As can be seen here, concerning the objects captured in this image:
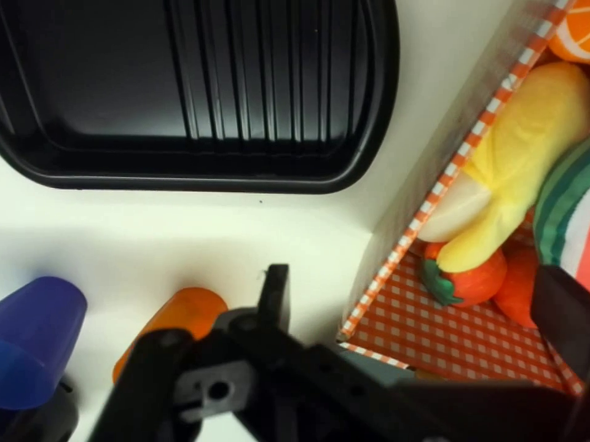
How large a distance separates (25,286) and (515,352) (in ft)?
1.236

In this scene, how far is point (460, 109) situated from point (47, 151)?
264 millimetres

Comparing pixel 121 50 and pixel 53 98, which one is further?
pixel 53 98

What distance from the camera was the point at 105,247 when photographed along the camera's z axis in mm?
368

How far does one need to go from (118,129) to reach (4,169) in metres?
0.097

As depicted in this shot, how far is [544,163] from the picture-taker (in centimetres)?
23.0

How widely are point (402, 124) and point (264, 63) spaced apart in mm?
95

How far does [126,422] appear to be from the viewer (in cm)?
8.4

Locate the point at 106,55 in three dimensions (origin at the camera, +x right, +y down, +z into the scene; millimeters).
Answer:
(-115, -101, 284)

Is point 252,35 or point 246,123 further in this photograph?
point 246,123

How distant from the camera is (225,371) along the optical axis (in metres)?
0.114

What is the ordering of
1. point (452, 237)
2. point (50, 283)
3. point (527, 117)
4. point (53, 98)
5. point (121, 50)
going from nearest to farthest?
point (527, 117) < point (452, 237) < point (121, 50) < point (53, 98) < point (50, 283)

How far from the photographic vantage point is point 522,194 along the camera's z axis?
237 millimetres

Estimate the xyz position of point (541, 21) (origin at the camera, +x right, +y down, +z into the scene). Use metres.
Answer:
(0.094, -0.076, 0.166)

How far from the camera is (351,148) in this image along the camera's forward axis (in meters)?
0.281

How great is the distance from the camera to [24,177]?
1.006 ft

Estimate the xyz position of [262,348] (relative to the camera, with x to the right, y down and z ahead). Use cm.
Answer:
(-0.7, 3.0, 10.5)

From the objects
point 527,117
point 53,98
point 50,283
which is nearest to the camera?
point 527,117

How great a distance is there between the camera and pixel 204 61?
0.280m

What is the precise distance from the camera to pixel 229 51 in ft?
0.899

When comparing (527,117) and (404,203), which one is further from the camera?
(404,203)

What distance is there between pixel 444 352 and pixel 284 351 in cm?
20.9

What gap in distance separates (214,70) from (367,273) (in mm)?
155
